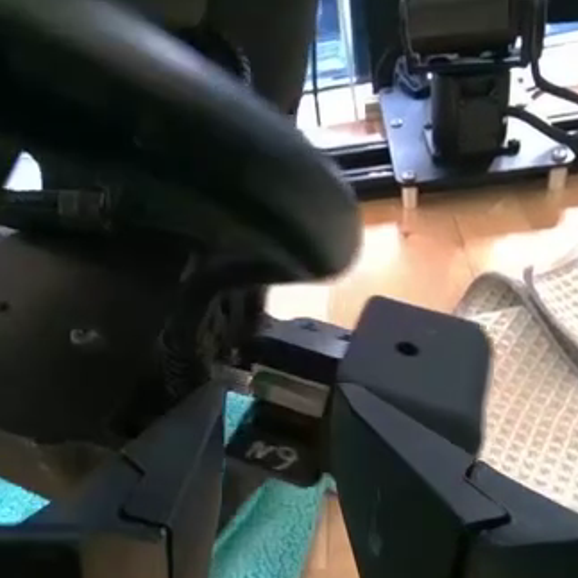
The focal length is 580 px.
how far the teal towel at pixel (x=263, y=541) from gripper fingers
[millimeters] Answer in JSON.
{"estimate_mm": 170}
